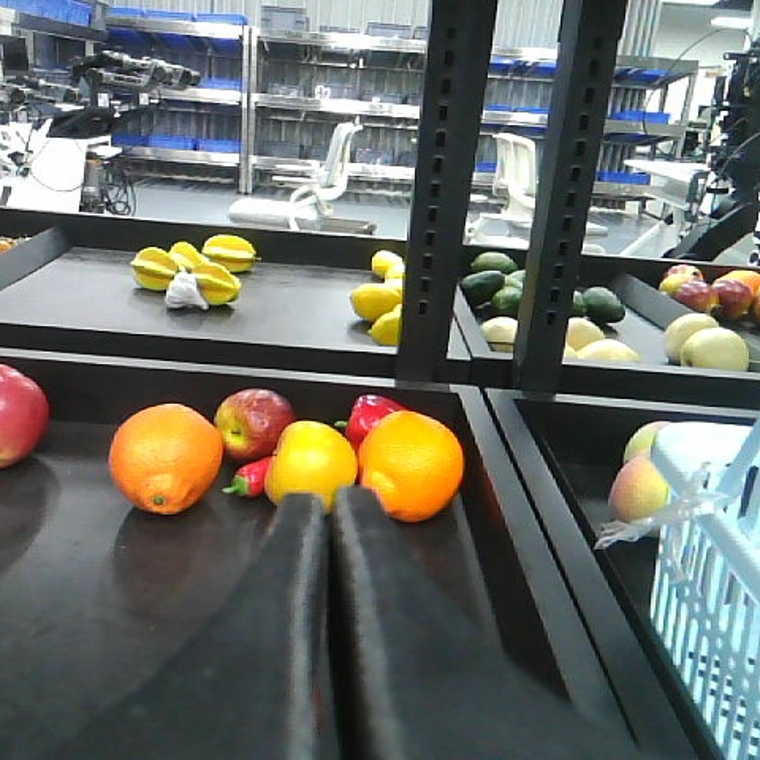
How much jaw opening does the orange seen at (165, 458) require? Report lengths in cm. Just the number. 9.1
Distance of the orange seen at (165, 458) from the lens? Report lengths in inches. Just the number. 25.4
